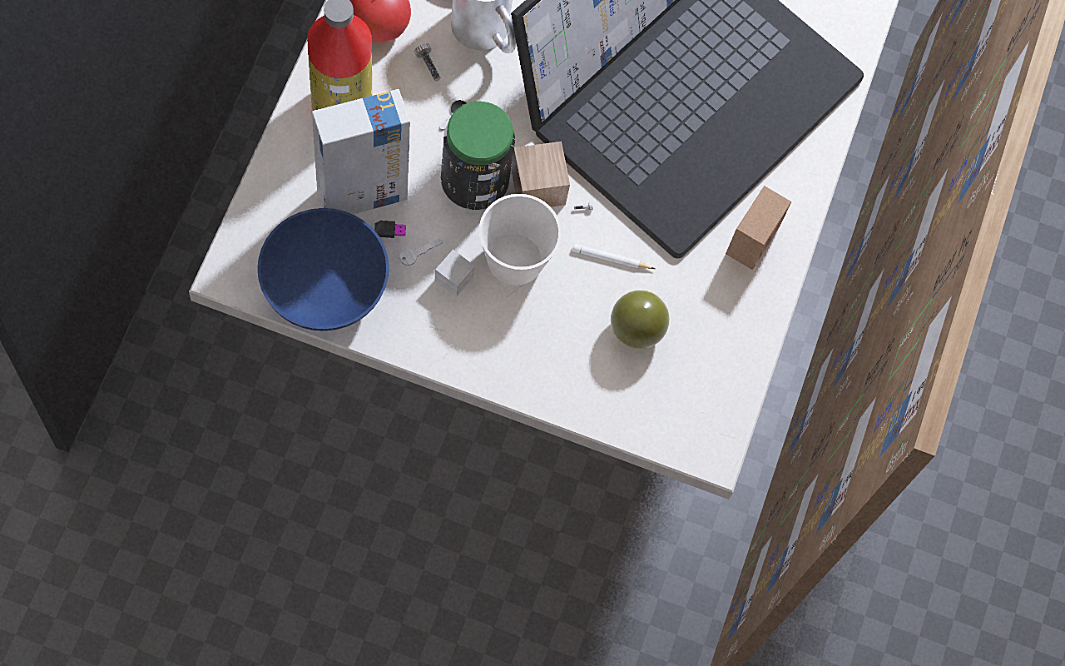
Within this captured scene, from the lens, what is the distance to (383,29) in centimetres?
216.5

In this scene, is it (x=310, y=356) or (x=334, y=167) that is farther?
(x=310, y=356)

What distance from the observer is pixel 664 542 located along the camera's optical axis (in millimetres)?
2951

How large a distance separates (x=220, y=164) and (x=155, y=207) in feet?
0.75

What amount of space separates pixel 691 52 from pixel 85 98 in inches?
30.21

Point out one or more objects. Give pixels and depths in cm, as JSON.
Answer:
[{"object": "cube", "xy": [542, 172], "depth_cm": 211.1}, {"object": "ball", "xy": [640, 319], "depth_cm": 205.0}]

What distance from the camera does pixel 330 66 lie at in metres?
2.03

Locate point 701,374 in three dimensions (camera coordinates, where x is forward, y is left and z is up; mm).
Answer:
(2099, -184, -45)

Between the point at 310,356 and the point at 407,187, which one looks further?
the point at 310,356

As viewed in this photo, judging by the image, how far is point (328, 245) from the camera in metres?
2.11

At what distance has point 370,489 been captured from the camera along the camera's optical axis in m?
2.94

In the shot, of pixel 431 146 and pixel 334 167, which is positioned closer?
pixel 334 167

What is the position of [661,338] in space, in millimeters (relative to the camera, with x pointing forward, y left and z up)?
(2074, -139, -6)

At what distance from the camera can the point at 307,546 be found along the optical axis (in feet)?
9.54

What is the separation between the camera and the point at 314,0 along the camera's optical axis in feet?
10.62

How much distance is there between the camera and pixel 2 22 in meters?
2.06

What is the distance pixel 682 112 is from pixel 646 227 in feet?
0.49

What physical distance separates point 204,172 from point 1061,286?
1404mm
